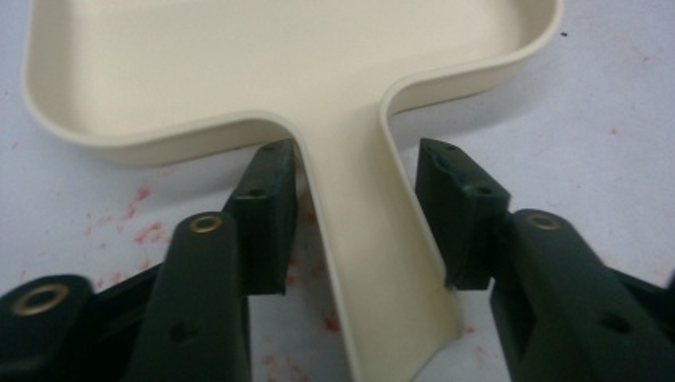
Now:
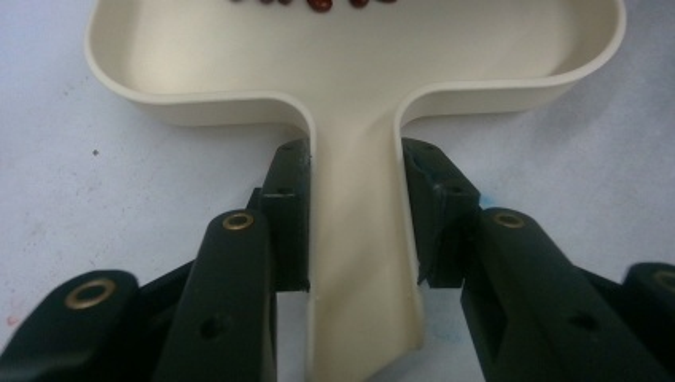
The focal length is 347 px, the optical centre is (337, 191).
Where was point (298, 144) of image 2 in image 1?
on the gripper
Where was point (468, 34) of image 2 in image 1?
out of view
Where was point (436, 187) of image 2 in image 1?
on the gripper
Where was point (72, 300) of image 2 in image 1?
on the gripper
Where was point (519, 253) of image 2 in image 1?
on the gripper
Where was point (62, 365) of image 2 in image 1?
on the gripper
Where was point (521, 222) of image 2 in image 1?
on the gripper
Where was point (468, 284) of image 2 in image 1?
on the gripper
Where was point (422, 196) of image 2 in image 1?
on the gripper
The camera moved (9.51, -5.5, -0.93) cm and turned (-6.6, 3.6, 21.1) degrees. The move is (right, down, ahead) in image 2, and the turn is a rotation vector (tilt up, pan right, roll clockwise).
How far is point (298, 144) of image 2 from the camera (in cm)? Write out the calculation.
In image 1: it moves with the camera, so can't triangulate
Depth ≈ 9.8 cm
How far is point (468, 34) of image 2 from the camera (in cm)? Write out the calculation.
In image 1: out of view, so can't triangulate
Depth ≈ 12.4 cm
